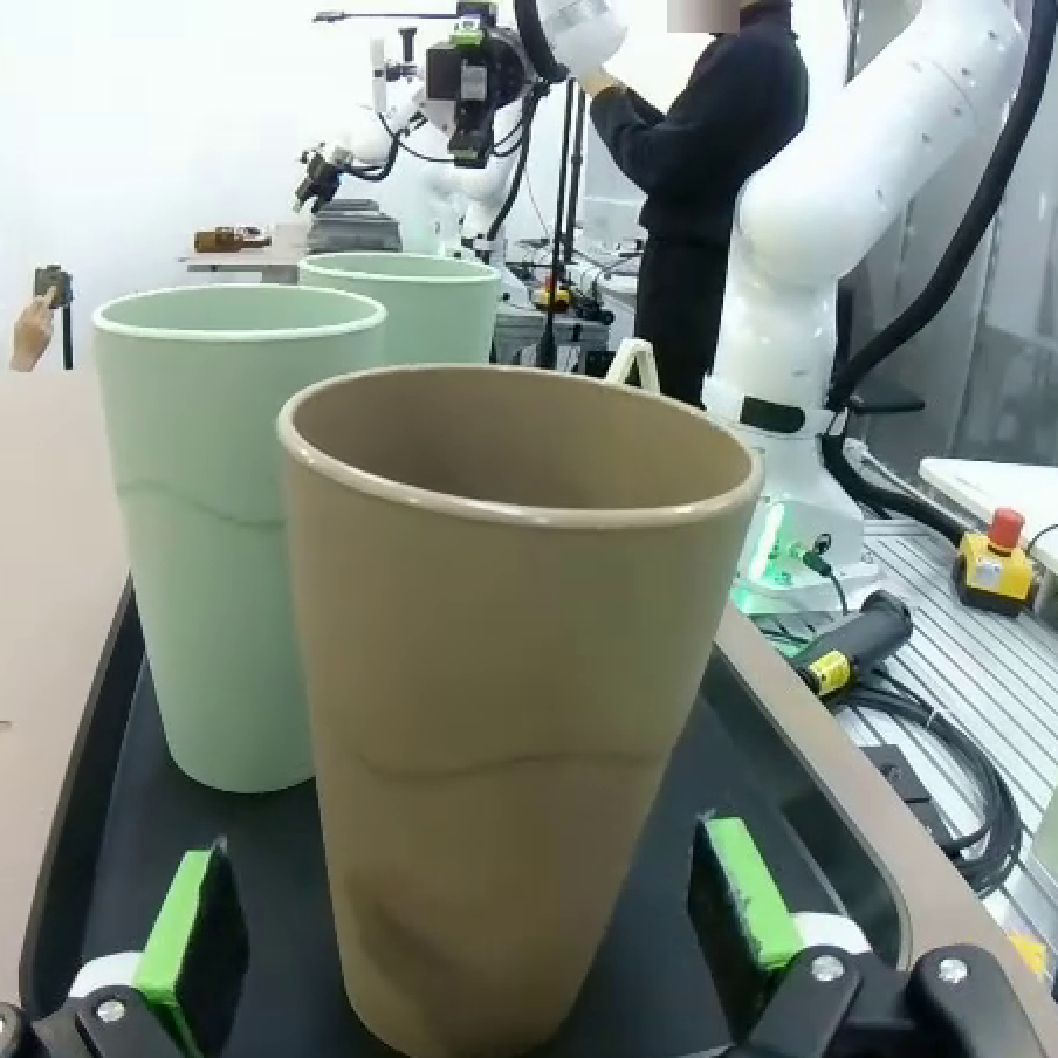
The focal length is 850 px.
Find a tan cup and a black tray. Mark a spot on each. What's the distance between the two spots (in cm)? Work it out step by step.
Tan cup: pixel (513, 539), depth: about 11.4 cm
Black tray: pixel (642, 1035), depth: about 20.4 cm
Gap in the image plane: about 13.6 cm
Depth gap = 20.4 - 11.4 = 9.0 cm
Straight-line distance = sqrt(gap in the image plane^2 + depth gap^2) = sqrt(13.6^2 + 9.0^2) = 16.3 cm
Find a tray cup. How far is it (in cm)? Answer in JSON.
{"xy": [200, 363], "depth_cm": 19.9}
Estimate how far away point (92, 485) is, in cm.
50.8
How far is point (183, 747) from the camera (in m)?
0.27
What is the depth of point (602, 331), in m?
2.27
